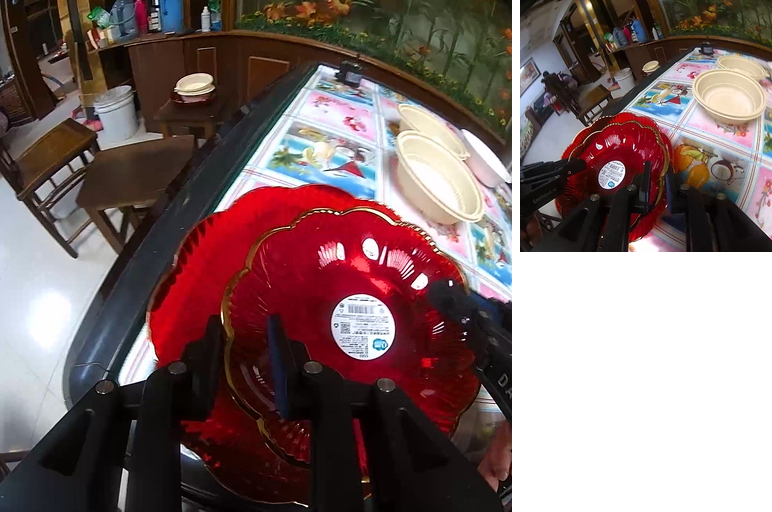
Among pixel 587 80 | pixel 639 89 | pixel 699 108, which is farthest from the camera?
pixel 587 80

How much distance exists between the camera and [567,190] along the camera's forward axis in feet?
0.437

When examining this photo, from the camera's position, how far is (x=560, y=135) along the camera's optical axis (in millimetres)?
2011

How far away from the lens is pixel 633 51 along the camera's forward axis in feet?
4.460

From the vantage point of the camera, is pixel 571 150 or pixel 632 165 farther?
pixel 571 150

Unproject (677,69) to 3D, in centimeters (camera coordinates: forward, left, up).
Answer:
(35.6, -10.2, 18.9)

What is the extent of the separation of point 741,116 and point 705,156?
78 mm

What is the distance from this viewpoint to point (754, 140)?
0.431 feet

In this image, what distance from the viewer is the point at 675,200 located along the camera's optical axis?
65 mm

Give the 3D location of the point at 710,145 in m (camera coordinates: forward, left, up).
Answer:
(0.158, -0.097, -0.029)

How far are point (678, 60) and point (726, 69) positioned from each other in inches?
10.46

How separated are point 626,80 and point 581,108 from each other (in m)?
0.944

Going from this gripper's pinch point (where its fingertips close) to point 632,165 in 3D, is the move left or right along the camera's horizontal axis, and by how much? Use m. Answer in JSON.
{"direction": "left", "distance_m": 0.032}

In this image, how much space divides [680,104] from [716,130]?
0.094 meters

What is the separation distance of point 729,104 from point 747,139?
0.087 m

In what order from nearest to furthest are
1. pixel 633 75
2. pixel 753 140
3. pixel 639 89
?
pixel 753 140, pixel 639 89, pixel 633 75

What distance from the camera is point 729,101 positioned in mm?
199

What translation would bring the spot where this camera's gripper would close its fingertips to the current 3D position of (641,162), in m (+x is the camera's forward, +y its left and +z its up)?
(0.034, 0.019, -0.006)

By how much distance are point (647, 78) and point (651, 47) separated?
1157mm

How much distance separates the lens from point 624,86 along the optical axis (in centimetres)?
187.0

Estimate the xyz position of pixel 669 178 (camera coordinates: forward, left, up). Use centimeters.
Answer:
(8.5, -1.8, -4.1)

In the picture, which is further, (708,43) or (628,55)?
(628,55)

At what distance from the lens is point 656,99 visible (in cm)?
27.9

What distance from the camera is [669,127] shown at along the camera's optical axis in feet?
0.683

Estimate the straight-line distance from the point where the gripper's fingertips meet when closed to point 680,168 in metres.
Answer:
0.047

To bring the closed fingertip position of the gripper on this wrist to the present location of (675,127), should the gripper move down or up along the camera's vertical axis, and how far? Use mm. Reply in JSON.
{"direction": "up", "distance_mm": 42}

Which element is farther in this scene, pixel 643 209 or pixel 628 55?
pixel 628 55
